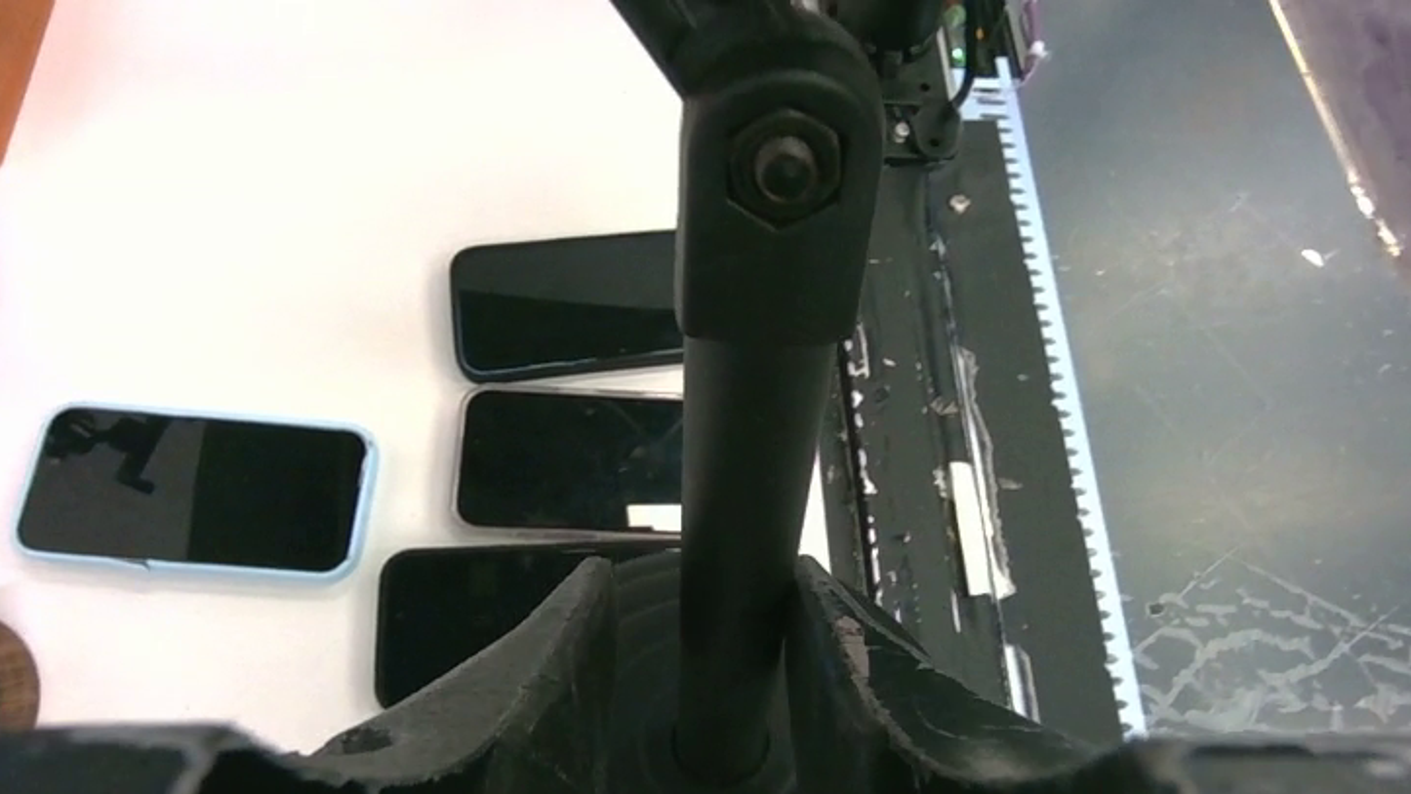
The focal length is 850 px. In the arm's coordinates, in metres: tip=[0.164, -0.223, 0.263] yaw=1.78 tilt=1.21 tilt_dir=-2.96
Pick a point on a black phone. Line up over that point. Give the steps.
Black phone: pixel (572, 453)
Going straight down, the gripper lands at: (699, 576)
Error right in the image ≈ -0.049 m
Error up in the image ≈ 0.110 m
Image right, in the arm's axes = (cos(yaw), sin(yaw)) = (cos(1.78), sin(1.78)) = (-0.208, 0.978)
Image up, in the arm's axes = (-sin(yaw), cos(yaw)) = (-0.978, -0.208)
Move = error right · image right + error up · image up = -0.049 · (-0.208, 0.978) + 0.110 · (-0.978, -0.208) = (-0.097, -0.071) m
New position = tip + move = (0.164, -0.223) + (-0.097, -0.071) = (0.067, -0.294) m
Length of the move = √((-0.097)² + (-0.071)²) = 0.120 m
Already lined up (within 0.02 m)? 0.120 ≥ 0.02, so no
